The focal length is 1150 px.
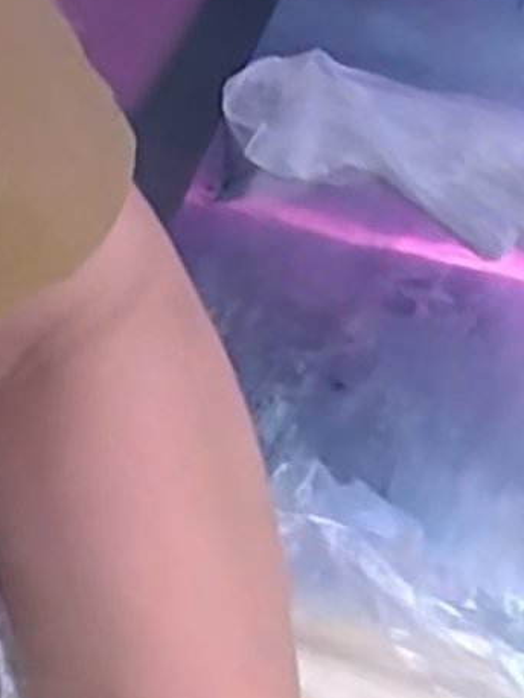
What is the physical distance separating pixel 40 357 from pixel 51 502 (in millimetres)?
39

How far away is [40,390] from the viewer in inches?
12.24

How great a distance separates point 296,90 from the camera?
0.687 m

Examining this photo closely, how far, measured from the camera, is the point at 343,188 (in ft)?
2.139

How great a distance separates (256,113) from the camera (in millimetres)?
674

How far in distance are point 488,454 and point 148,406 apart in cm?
27.8

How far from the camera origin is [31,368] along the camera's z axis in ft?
1.029

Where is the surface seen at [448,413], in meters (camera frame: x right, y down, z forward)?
(0.092, 0.032, 0.562)

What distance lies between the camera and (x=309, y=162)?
2.142ft

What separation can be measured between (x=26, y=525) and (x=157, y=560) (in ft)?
0.129

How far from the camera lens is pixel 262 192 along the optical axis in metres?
0.648

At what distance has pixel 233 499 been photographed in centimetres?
31.6

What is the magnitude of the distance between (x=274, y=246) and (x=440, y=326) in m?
0.104

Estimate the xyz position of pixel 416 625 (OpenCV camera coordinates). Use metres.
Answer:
(0.054, 0.095, 0.395)

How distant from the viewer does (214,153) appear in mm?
669

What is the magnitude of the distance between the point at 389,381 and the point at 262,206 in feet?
0.463

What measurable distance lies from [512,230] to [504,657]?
0.281m

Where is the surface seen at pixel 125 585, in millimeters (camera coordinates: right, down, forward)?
(-34, 60, 295)
